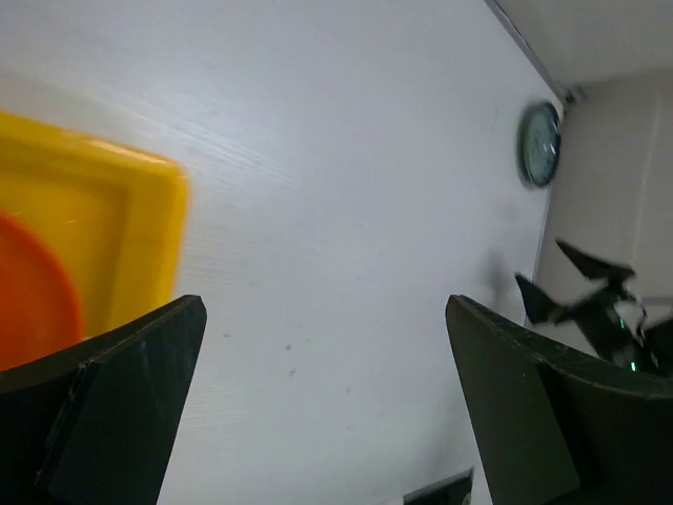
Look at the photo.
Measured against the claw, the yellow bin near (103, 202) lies left.
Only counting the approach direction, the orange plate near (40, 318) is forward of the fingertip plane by 36 mm.
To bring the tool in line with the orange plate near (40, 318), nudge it left.
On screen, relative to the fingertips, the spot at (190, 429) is lower.
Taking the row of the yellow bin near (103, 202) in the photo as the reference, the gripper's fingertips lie below it.
